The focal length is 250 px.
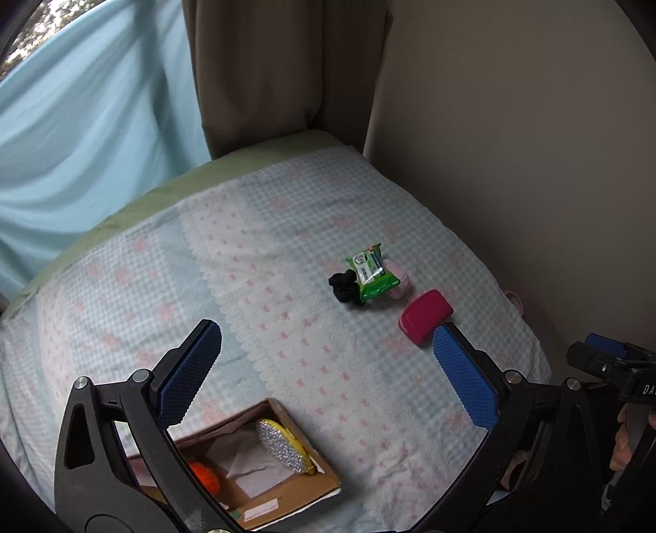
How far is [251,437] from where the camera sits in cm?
32.2

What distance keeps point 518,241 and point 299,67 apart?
783mm

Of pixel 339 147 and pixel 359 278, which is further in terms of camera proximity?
pixel 339 147

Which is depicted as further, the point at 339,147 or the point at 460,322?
the point at 339,147

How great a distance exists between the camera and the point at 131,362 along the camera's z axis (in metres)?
0.356

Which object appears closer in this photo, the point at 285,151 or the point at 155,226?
the point at 155,226

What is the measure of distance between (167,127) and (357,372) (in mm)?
925

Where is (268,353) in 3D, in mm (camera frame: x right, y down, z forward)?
(-108, 183, 418)

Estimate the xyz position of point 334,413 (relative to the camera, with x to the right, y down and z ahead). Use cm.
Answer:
(1.0, 27.9, 37.1)

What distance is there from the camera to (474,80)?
0.454 meters

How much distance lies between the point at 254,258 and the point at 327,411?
1.095ft

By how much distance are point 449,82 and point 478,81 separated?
91mm

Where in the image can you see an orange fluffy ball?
(205, 478)

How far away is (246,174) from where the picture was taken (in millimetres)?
636

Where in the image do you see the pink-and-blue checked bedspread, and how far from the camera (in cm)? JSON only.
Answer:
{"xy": [287, 230], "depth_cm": 55.5}

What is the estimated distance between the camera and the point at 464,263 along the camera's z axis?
0.545 metres

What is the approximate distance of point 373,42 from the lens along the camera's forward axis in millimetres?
575

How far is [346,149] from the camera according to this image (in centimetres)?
73.6

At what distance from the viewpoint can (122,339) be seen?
0.375m
